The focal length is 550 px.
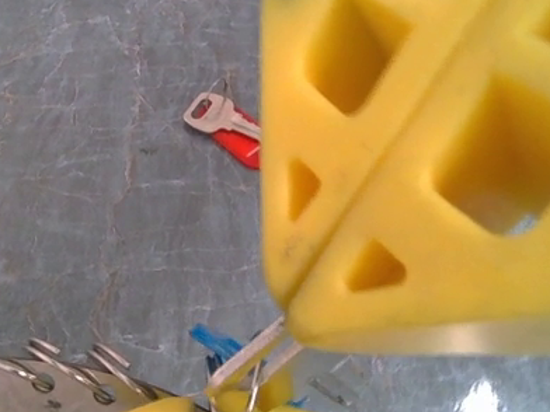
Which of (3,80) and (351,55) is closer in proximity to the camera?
(351,55)

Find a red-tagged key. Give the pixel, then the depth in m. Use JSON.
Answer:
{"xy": [226, 122], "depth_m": 0.268}

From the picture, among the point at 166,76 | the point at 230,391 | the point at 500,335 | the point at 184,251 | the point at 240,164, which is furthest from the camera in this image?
the point at 166,76

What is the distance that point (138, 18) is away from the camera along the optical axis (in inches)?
12.33

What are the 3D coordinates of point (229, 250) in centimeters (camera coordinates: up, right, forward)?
(-1.9, -2.0, 23.3)

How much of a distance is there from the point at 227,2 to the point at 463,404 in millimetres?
248

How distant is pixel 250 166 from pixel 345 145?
204 millimetres

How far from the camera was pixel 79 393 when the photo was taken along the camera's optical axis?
95mm

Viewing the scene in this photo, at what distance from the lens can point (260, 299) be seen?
0.222 m

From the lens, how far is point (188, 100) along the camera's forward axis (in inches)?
11.04

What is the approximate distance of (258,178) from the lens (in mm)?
257

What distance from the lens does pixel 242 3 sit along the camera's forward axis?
1.082ft

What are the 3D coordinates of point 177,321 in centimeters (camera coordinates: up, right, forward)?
(-4.5, -3.8, 21.2)

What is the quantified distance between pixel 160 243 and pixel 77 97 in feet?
0.321

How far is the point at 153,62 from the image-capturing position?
0.294 metres

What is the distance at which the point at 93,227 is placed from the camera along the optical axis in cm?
23.1

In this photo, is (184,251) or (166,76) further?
(166,76)

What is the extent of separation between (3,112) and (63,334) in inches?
4.93
